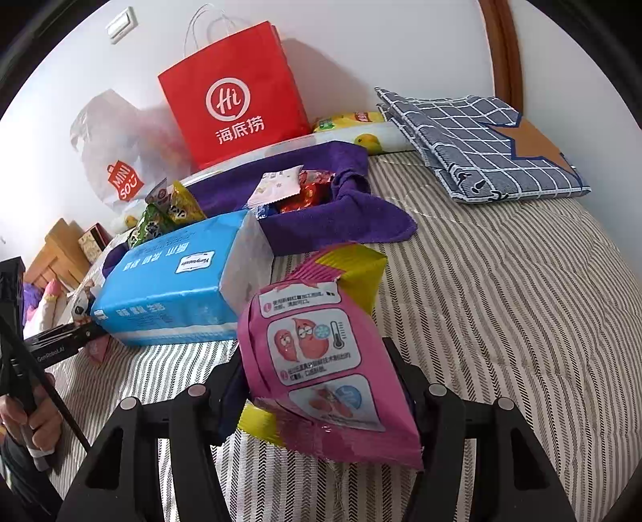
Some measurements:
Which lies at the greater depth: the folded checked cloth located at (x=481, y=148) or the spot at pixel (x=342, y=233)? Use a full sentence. For the folded checked cloth located at (x=481, y=148) versus the spot at pixel (x=342, y=233), the deeper object is the folded checked cloth located at (x=481, y=148).
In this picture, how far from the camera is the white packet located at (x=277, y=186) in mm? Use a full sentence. The depth of the white packet located at (x=277, y=186) is 224 millimetres.
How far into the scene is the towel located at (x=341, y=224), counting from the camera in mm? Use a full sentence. The camera is separated from the towel located at (x=341, y=224) by 195 millimetres.
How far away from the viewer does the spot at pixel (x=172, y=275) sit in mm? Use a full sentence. From the lens, the spot at pixel (x=172, y=275) is about 137 millimetres away.
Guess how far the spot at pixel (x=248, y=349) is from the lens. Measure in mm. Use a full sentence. Measured from the camera, the spot at pixel (x=248, y=349) is 82 millimetres away.
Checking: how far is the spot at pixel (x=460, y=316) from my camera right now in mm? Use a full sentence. The scene depth at the spot at pixel (x=460, y=316) is 135 millimetres.
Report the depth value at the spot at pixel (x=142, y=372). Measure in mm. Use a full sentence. The range from the camera to the spot at pixel (x=142, y=372) is 157 millimetres.
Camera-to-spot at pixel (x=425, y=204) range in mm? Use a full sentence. The camera is separated from the spot at pixel (x=425, y=204) by 228 millimetres.
